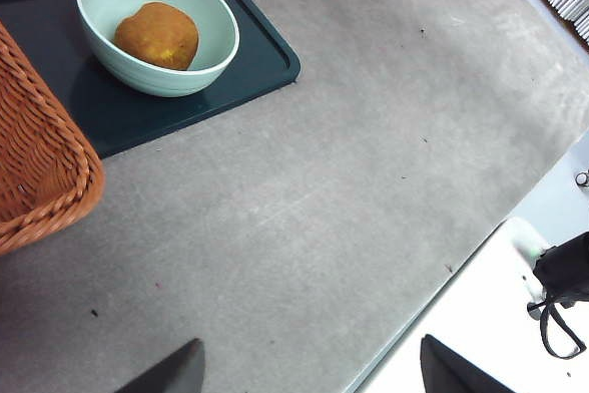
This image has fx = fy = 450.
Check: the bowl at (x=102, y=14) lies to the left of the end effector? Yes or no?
Yes
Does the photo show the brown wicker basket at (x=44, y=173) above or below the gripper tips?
Above
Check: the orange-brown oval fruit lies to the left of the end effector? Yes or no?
Yes
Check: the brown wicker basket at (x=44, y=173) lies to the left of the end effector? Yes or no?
Yes
